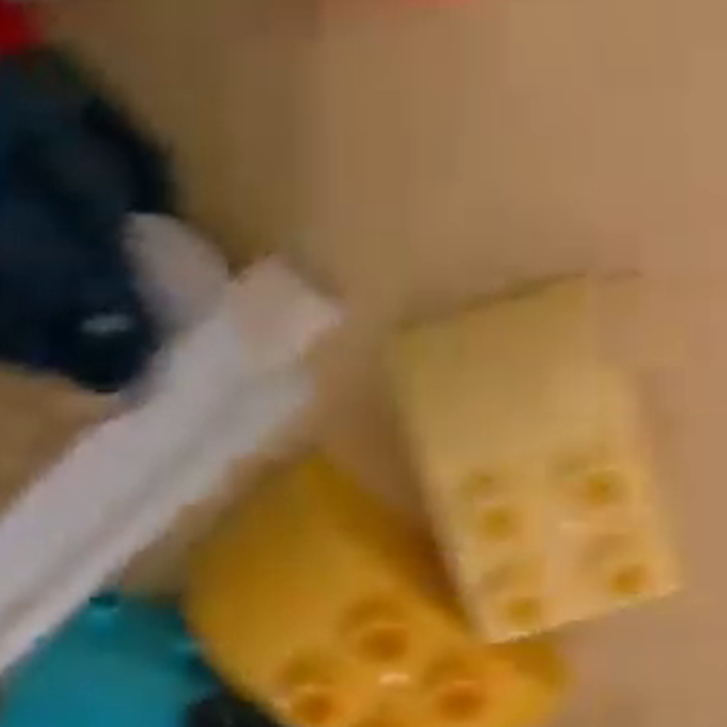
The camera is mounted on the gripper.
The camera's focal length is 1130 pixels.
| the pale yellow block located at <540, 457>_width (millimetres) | 34 |
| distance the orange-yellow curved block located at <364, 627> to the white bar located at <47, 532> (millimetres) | 53 |
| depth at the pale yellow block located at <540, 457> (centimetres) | 16.5 |
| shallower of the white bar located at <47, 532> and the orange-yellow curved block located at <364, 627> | white bar |
